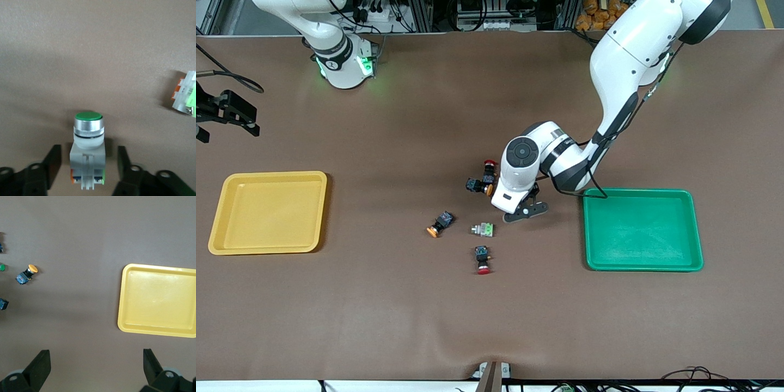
How far is pixel [131, 240] from where the picture was taken?
Answer:
roughly 23.4in
Camera-to-pixel [77, 291] range?
Answer:
roughly 24.9in
Give the depth of the yellow tray at [164, 300] relative to the camera.
Answer:
roughly 24.1in
